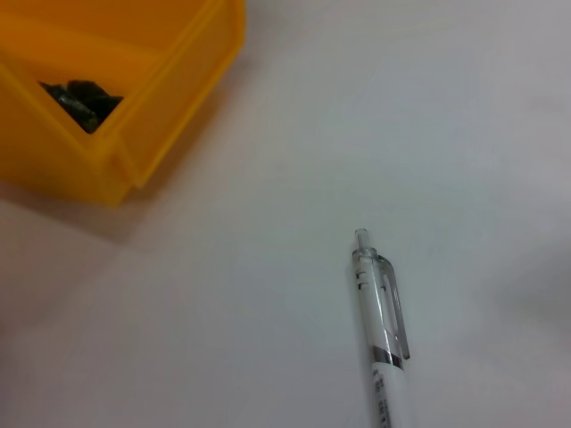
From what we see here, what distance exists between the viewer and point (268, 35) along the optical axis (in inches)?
13.25

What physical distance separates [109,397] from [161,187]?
102mm

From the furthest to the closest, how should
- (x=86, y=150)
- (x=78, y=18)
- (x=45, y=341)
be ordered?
(x=78, y=18)
(x=45, y=341)
(x=86, y=150)

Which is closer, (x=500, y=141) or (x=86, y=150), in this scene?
(x=86, y=150)

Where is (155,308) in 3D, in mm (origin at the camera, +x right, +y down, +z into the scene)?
(-52, 39, 229)

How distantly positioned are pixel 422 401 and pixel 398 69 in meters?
0.19

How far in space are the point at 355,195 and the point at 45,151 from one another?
0.449ft

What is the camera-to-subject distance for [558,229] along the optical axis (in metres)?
0.25

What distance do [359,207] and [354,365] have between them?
7.7cm

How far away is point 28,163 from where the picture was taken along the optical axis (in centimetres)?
23.2

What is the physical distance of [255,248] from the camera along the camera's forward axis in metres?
0.24

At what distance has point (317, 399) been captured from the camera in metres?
0.20

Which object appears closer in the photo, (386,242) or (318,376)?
(318,376)

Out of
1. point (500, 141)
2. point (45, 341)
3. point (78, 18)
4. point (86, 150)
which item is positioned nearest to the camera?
point (86, 150)

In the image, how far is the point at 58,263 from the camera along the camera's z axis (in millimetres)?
244

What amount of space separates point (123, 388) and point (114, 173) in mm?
83

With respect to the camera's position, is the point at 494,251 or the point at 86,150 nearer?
the point at 86,150

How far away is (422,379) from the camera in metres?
0.21

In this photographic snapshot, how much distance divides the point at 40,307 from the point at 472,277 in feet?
0.60

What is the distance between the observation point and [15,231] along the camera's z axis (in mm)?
255

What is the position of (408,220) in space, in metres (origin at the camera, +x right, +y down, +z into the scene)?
(0.059, 0.002, 0.251)

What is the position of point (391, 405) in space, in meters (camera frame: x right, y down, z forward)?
(0.040, 0.069, 0.198)

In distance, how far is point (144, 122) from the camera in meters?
0.22
